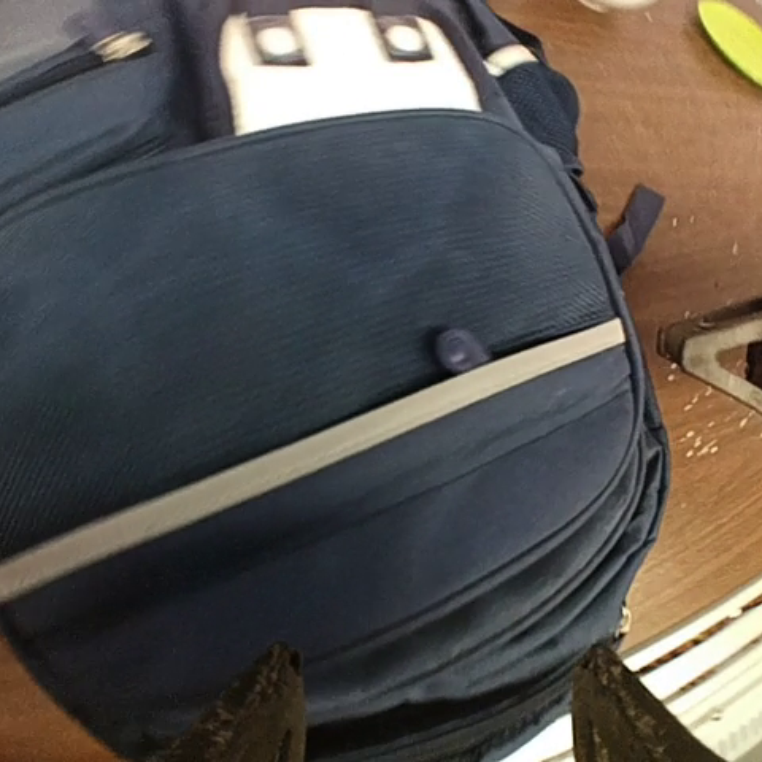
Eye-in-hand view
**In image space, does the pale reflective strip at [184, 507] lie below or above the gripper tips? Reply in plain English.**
The pale reflective strip at [184, 507] appears above the gripper tips in the image.

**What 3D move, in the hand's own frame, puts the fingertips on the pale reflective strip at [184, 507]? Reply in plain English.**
To land the fingertips on the pale reflective strip at [184, 507], translate the gripper 6.6 cm left, 0.7 cm up and 4.1 cm forward.

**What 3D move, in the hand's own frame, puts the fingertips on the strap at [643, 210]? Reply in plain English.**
To land the fingertips on the strap at [643, 210], translate the gripper 15.6 cm right, 6.4 cm up and 33.3 cm forward.

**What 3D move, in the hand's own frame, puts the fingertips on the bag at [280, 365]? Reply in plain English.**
To land the fingertips on the bag at [280, 365], translate the gripper 4.3 cm left, 3.6 cm up and 7.0 cm forward.

